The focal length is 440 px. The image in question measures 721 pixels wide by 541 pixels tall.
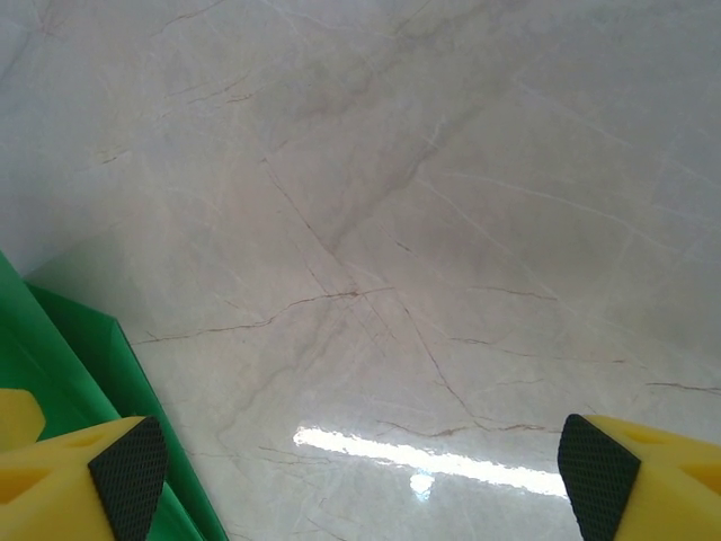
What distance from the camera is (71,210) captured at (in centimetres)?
20.4

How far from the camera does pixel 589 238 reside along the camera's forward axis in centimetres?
12.0

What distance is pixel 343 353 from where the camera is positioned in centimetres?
15.4

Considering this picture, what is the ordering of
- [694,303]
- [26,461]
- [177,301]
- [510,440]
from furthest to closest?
[177,301] → [510,440] → [694,303] → [26,461]

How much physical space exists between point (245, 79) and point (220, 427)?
0.135m

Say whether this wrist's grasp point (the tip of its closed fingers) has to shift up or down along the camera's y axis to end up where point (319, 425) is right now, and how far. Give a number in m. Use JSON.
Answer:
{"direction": "down", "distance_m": 0.021}

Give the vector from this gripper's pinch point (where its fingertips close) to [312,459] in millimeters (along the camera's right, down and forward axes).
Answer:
(-17, 34, 70)

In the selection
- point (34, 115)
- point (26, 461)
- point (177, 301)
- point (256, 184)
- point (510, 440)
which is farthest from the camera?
point (34, 115)

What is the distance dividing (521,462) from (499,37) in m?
0.125

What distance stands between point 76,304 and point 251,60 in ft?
0.466

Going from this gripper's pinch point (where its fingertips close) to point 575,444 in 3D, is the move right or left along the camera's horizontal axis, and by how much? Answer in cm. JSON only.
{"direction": "right", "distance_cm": 4.2}

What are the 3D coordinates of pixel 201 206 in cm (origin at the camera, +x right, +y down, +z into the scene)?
(-6.0, -2.5, 17.3)

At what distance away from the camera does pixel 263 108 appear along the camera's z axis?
6.19 inches

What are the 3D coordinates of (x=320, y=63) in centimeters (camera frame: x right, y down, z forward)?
(-1.2, -6.9, 14.7)

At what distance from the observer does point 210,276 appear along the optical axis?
0.174m

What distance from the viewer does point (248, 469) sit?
6.93 inches

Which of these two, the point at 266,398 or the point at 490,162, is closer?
the point at 490,162

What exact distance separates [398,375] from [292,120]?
0.094 metres

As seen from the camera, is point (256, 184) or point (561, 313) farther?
point (256, 184)

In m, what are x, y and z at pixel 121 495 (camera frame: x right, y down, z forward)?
(-0.042, 0.040, 0.078)

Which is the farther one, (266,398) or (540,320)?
(266,398)

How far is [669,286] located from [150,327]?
7.38 inches

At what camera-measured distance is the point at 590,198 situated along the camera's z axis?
119 mm

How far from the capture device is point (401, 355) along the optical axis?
0.145 m

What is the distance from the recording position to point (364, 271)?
14.8 centimetres

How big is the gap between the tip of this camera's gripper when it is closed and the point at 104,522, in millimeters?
48

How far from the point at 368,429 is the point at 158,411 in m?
0.099
